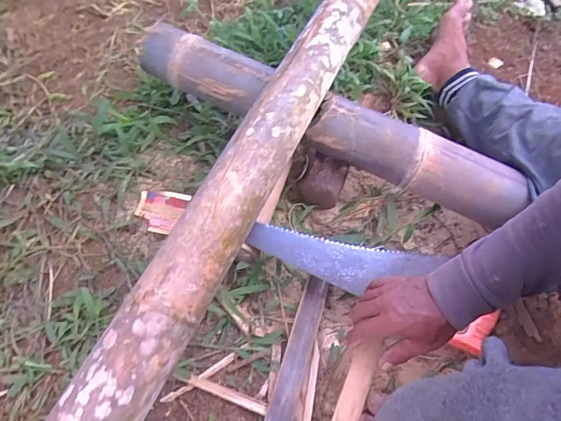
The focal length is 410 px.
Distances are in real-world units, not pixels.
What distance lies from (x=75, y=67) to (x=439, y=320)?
87.6 cm

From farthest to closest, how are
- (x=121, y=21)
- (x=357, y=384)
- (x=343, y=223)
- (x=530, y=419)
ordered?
(x=121, y=21) → (x=343, y=223) → (x=357, y=384) → (x=530, y=419)

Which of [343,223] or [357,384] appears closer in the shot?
[357,384]

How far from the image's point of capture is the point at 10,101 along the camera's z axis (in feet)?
2.70

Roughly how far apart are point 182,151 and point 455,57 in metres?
0.59

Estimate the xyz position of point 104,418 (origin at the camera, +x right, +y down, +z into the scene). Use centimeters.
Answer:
(-16.5, 19.5, 38.0)

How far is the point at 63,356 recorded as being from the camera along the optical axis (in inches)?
22.15

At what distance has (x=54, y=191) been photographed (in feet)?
2.26

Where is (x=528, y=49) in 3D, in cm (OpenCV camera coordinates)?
(58.9, -38.3, 96.2)

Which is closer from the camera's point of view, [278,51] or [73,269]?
[73,269]

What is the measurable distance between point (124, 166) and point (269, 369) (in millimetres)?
419

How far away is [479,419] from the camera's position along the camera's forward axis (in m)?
0.18

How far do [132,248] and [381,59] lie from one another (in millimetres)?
669

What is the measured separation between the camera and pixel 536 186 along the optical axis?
0.60m

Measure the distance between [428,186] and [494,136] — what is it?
162 millimetres

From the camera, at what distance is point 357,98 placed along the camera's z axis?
876 millimetres

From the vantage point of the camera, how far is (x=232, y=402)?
55.1cm

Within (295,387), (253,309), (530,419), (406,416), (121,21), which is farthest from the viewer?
(121,21)

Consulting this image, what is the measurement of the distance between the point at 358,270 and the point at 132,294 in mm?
332

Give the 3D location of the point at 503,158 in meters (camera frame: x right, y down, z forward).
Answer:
(0.362, -0.085, 0.660)

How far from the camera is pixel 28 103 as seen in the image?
0.82 m

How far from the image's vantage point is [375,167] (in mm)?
645
